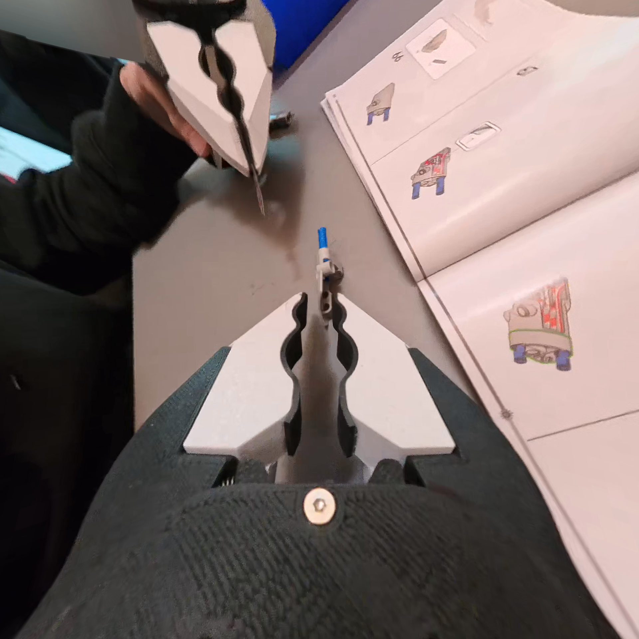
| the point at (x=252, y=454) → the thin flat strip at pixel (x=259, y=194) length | 144 mm |
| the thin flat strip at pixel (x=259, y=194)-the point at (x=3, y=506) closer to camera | the thin flat strip at pixel (x=259, y=194) |
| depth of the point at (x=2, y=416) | 203 mm |
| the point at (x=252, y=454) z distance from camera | 65 mm |
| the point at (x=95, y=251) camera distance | 327 mm |
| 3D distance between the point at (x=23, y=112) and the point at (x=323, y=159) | 1337 mm |
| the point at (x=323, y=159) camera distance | 210 mm |
